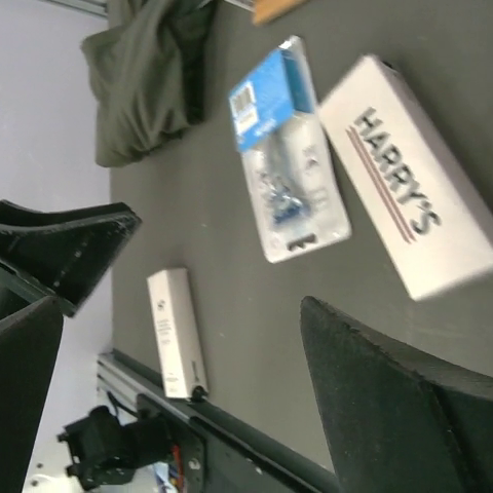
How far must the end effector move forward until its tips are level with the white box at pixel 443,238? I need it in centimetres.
Roughly 8.0 cm
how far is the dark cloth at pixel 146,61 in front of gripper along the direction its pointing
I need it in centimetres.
Roughly 37.7 cm
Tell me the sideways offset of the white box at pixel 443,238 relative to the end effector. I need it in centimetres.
Right 15.7 cm
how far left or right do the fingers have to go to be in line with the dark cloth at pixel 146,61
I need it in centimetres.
Left 4.6 cm
